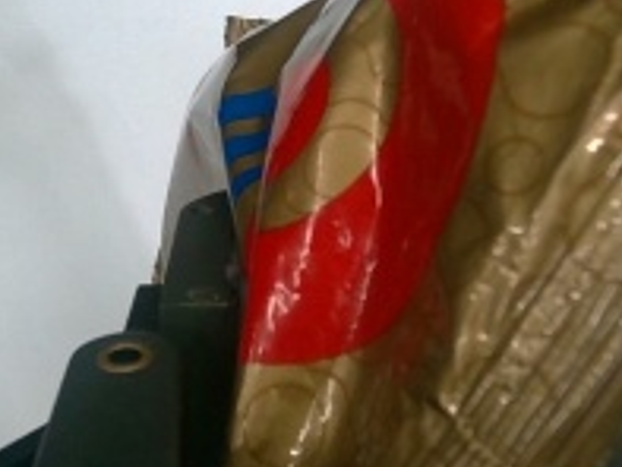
Looking at this photo, what's the depth of the crinkled gold wrapper at pixel (595, 225)? Answer in a sentence.

The crinkled gold wrapper at pixel (595, 225) sits 0.057 m from the camera.

Where along the depth axis is the surface at (598, 168), counting from the camera? Answer in a sentence.

Relative to the camera, the surface at (598, 168) sits at a depth of 0.056 m.

Tell me the distance from the camera to the surface at (26, 317). Answer in a sentence.

From where the picture was taken, the surface at (26, 317) is about 0.306 m away.

Which has the lower depth value, the surface at (494, 386) or the surface at (80, 112)? Answer in a sentence.

Of the surface at (494, 386) and the surface at (80, 112), nearest the camera position is the surface at (494, 386).

Checking: how far is the surface at (89, 219) from my camera right now? Answer in a sentence.

The range from the camera to the surface at (89, 219) is 0.335 m.

